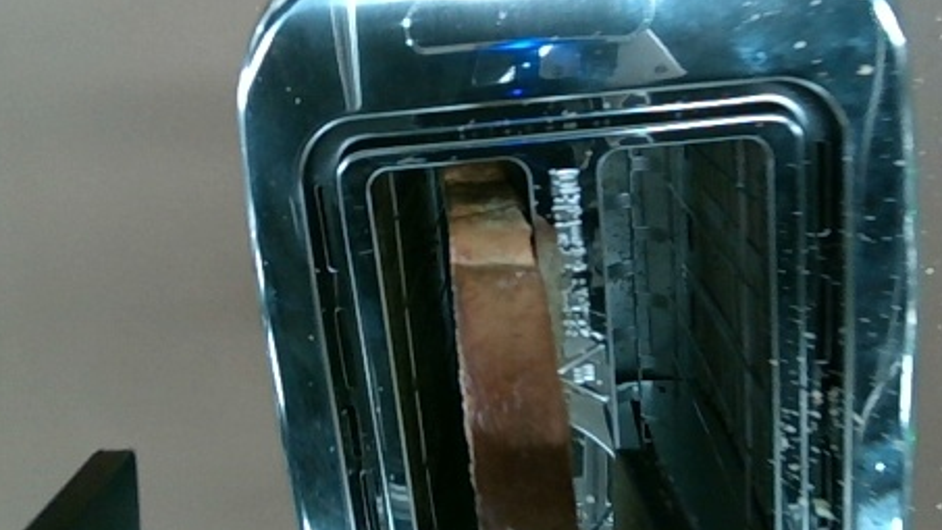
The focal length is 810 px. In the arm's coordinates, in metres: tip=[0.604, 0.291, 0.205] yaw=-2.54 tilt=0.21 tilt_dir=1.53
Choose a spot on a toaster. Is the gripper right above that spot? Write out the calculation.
Toaster: pixel (579, 281)
Spot straight below the gripper: (399, 396)
Error right in the image: about 0.041 m
Error up in the image: about 0.029 m
Image right, in the arm's axes = (cos(yaw), sin(yaw)) = (cos(-2.54), sin(-2.54)) = (-0.824, -0.566)
Image up, in the arm's axes = (-sin(yaw), cos(yaw)) = (0.566, -0.824)
Move = error right * image right + error up * image up = 0.041 * (-0.824, -0.566) + 0.029 * (0.566, -0.824) = (-0.017, -0.047) m
New position = tip + move = (0.604, 0.291) + (-0.017, -0.047) = (0.587, 0.244) m
Distance to move = sqrt((-0.017)^2 + (-0.047)^2) = 0.050 m
Lined up (within 0.02 m)? 0.050 >= 0.02, so no
